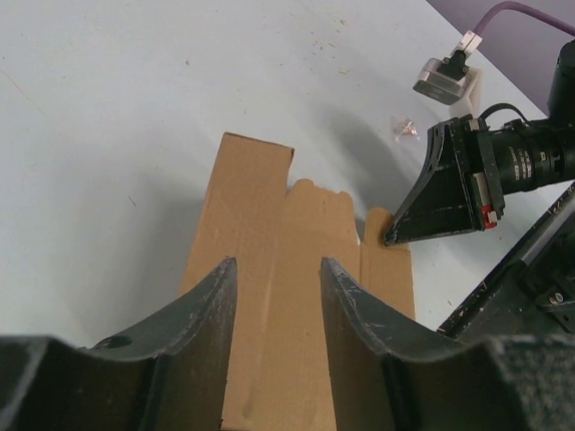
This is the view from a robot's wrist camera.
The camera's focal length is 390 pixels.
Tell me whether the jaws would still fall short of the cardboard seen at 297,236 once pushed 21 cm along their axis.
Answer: No
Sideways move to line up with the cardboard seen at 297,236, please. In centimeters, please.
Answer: Right: 1.6 cm
